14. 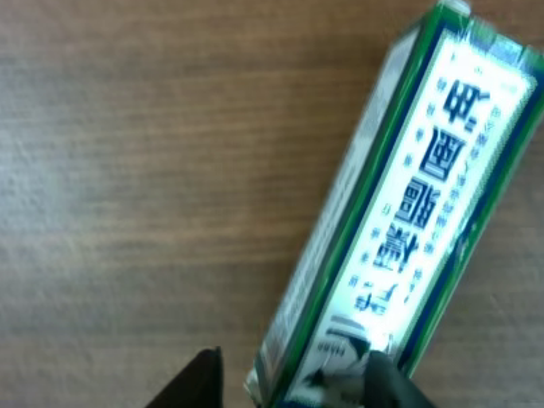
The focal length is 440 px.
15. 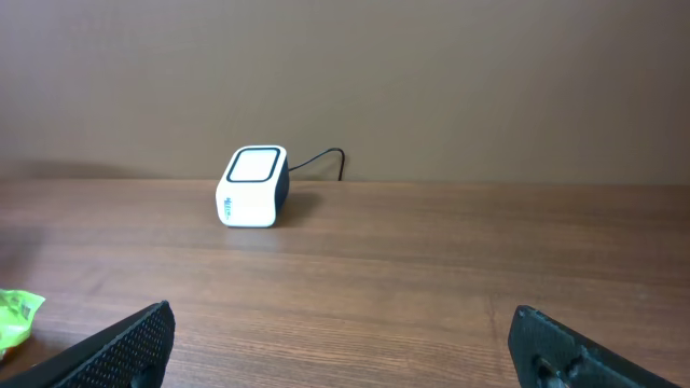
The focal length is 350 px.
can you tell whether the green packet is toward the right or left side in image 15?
Left.
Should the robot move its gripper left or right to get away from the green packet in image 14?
Left.
